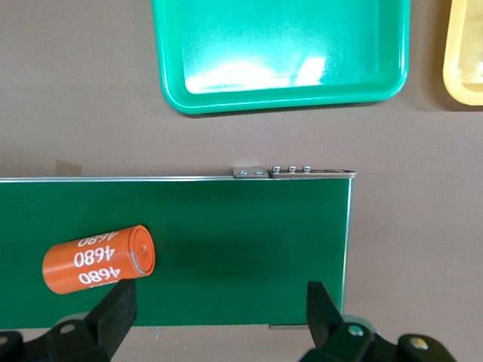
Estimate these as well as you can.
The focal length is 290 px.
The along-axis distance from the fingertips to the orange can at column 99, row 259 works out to 8.4 cm.
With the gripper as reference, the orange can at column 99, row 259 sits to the left.
